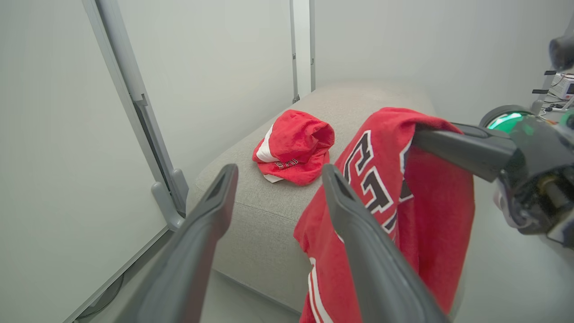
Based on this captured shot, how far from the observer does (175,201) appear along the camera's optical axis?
2.521 ft

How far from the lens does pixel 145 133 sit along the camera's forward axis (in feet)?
2.109

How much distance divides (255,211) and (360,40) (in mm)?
1104

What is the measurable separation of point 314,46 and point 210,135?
813 millimetres

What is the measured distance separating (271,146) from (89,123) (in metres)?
0.446

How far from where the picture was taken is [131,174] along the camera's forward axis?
0.612 meters

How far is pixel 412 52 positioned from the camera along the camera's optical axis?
105.6cm

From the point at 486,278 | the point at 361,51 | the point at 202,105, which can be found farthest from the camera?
the point at 361,51

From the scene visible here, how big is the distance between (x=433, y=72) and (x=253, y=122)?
92.4 centimetres

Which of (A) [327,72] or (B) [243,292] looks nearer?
(B) [243,292]

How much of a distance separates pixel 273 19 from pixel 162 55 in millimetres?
709

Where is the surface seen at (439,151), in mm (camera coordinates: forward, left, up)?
(146, -103, 2)

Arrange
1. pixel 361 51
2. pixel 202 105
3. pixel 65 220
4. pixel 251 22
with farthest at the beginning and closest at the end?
pixel 361 51 > pixel 251 22 > pixel 202 105 > pixel 65 220

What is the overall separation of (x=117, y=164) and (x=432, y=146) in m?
0.698

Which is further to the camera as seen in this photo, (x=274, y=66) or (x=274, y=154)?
(x=274, y=66)

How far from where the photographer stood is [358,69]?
120.6cm

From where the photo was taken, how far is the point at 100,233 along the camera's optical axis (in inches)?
21.86

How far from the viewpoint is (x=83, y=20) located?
0.459 meters

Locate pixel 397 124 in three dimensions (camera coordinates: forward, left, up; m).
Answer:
(0.143, -0.072, 0.020)

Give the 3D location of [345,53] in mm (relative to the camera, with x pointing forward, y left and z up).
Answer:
(1196, -323, 555)

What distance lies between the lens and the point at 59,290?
0.479 m

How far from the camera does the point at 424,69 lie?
3.489 feet

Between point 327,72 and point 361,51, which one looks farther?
point 327,72
